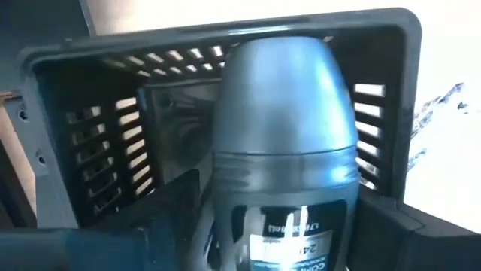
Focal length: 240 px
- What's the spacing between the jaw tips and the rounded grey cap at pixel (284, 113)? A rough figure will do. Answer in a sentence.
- From the end effector fingertips to the rounded grey cap at pixel (284, 113) it is 2 inches.
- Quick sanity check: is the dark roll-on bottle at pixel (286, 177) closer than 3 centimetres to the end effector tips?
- no
